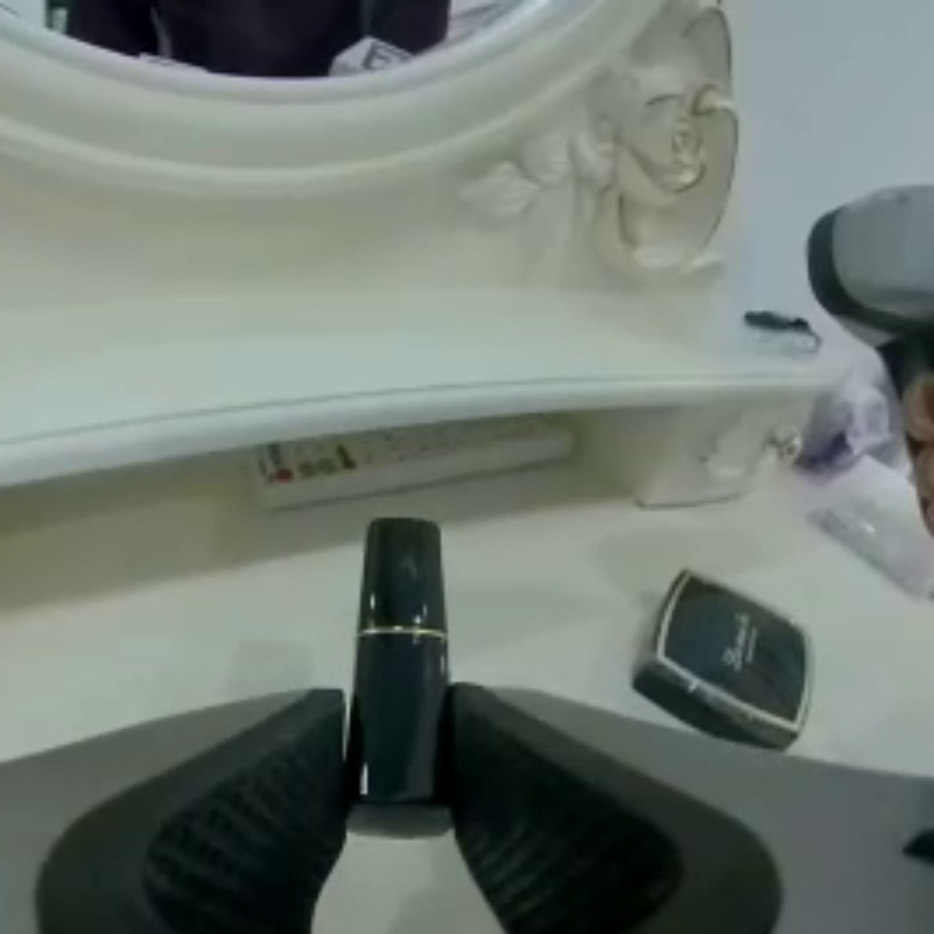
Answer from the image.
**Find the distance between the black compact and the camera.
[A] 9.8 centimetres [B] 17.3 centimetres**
[B] 17.3 centimetres

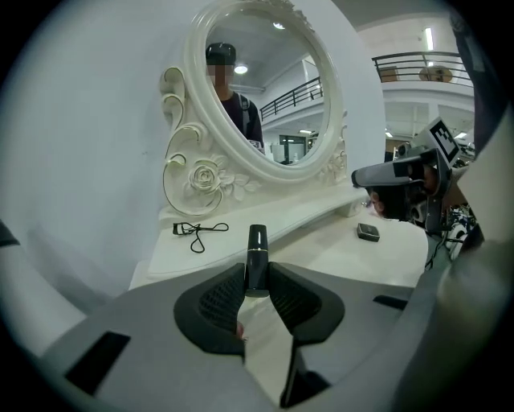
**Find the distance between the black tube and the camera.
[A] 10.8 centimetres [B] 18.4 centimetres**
[A] 10.8 centimetres

